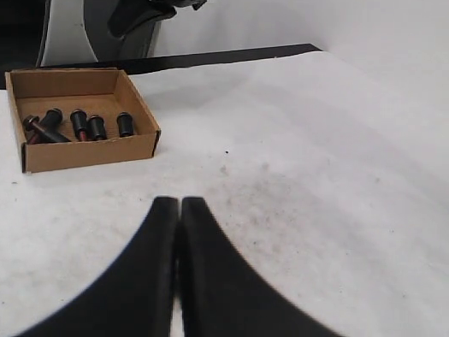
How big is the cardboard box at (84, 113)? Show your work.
True size ~ 15.7 cm
Opposite edges: (14, 122), (146, 106)
Apparent size = sqrt((146 - 14)**2 + (122 - 106)**2) = 133 px
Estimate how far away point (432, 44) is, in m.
0.76
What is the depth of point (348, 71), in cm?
87.6
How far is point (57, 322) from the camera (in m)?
0.06
